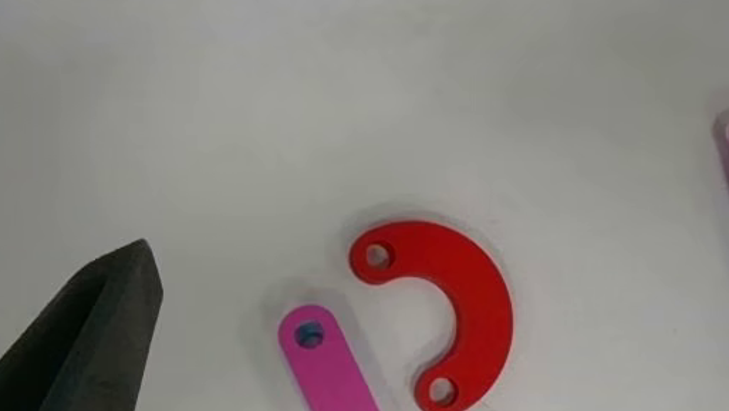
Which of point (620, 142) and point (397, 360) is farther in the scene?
point (620, 142)

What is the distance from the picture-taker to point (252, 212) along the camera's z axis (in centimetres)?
31.2

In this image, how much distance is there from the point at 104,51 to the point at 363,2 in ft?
0.29

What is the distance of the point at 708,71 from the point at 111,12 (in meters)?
0.21

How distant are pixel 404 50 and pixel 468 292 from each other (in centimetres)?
8.8

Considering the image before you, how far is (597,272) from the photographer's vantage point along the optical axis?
32.3cm

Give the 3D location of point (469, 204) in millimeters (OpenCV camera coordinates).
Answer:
(38, 0, 322)

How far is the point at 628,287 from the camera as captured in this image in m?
0.32

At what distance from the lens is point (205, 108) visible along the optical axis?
31.7cm

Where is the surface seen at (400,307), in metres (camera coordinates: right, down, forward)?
(0.013, 0.035, 0.312)

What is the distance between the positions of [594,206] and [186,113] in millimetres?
145

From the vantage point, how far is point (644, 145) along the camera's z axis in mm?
334

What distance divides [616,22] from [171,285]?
186mm

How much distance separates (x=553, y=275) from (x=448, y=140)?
2.37 inches

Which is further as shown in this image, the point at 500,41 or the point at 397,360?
the point at 500,41

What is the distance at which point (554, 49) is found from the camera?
0.34 meters

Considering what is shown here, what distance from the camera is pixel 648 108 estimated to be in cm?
33.7

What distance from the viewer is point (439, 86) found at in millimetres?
328

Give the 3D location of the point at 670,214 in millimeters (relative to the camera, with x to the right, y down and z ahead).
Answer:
(113, 3, 330)

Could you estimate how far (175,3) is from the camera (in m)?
0.32
